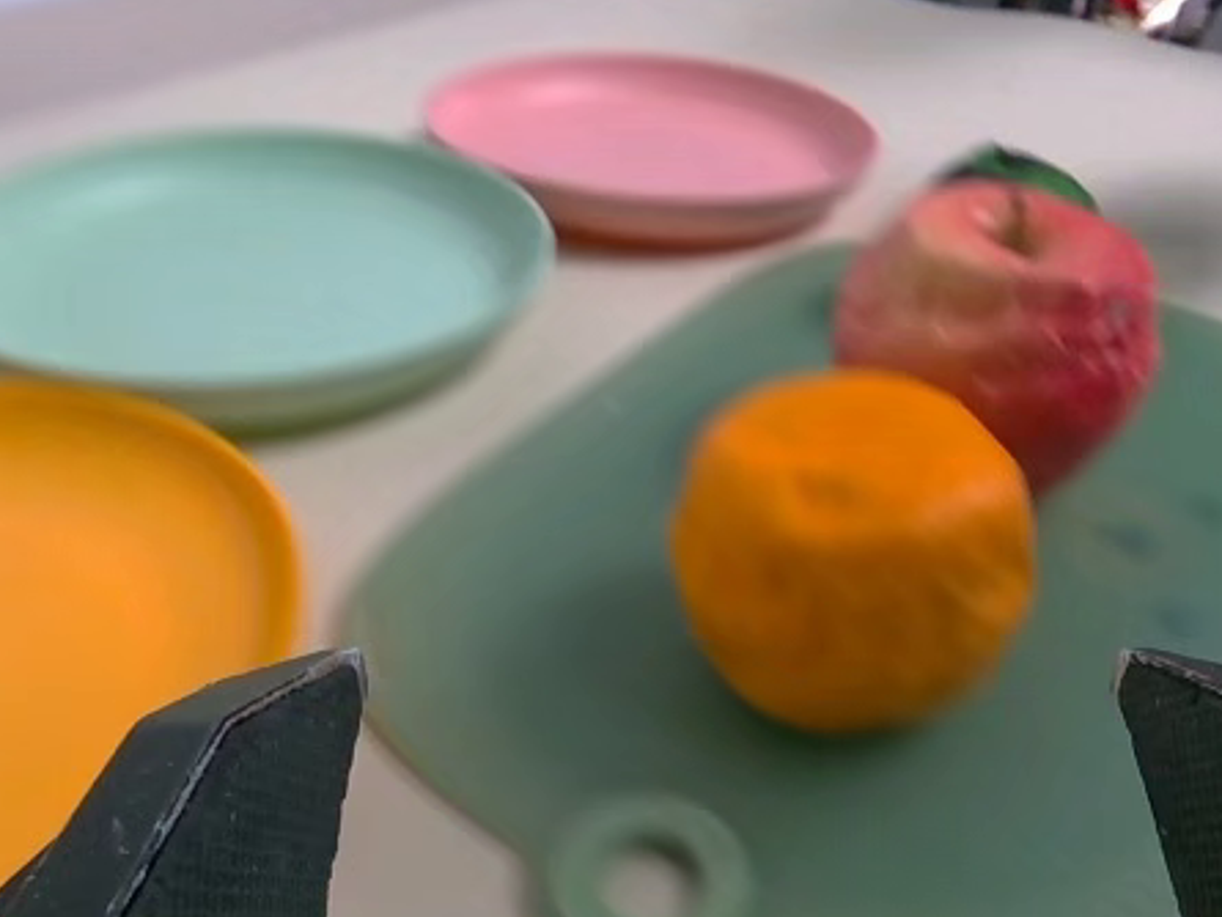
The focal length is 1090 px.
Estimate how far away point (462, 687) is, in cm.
22.2
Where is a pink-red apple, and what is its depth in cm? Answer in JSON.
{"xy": [1000, 295], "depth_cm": 23.5}
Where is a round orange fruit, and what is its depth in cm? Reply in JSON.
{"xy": [852, 520], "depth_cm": 18.2}
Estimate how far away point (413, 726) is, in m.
0.214
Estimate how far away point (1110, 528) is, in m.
0.279
